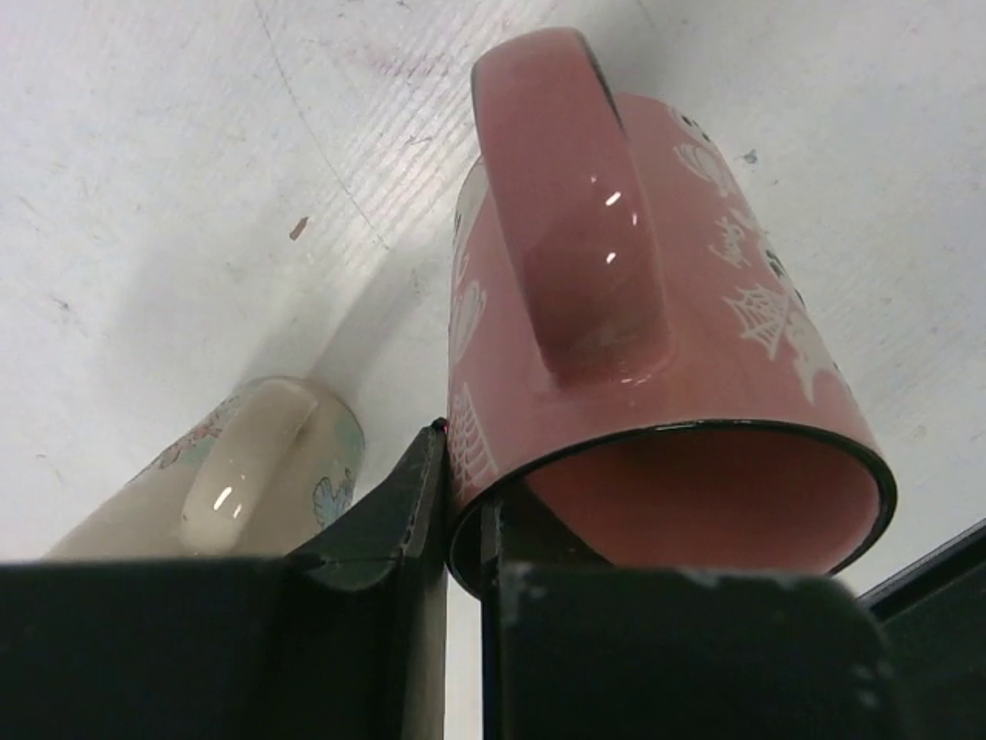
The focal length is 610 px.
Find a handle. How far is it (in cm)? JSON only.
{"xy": [234, 477], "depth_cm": 17.0}
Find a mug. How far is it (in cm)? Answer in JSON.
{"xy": [644, 376], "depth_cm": 9.5}
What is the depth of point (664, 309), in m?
0.089
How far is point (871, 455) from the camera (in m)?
0.101
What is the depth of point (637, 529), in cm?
15.9
